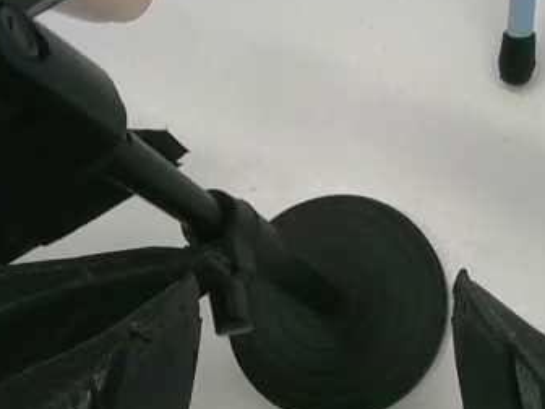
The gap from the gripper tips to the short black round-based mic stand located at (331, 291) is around 156 millimeters.
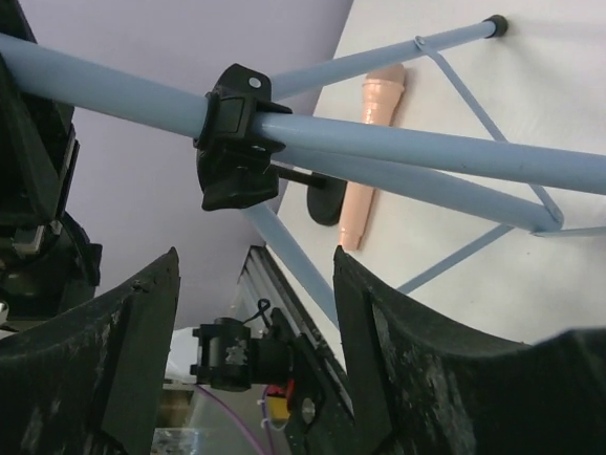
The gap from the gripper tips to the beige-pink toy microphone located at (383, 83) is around 390 millimeters.
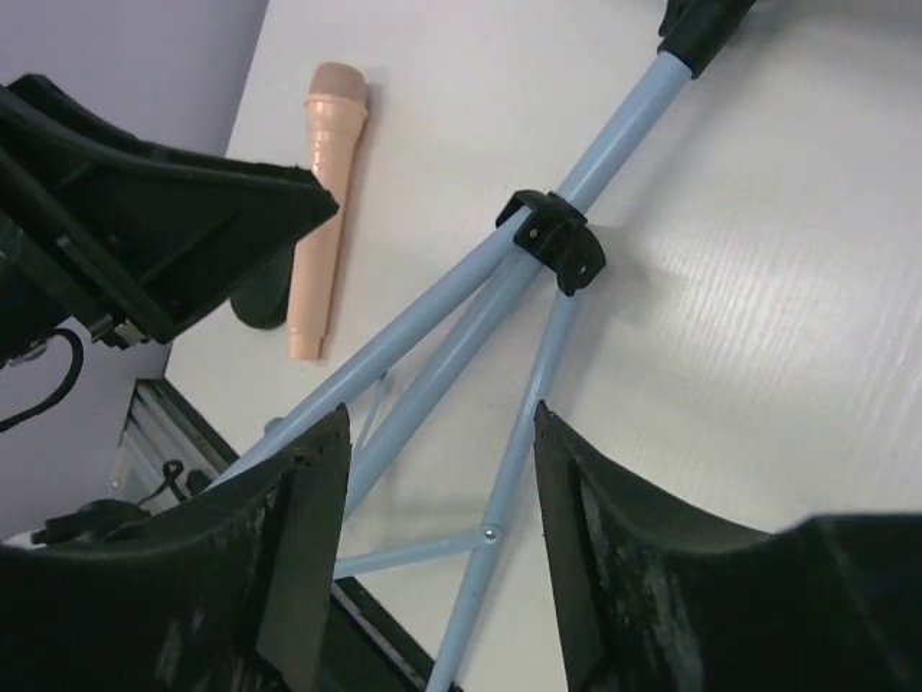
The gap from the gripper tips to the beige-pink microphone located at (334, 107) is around 359 millimeters.
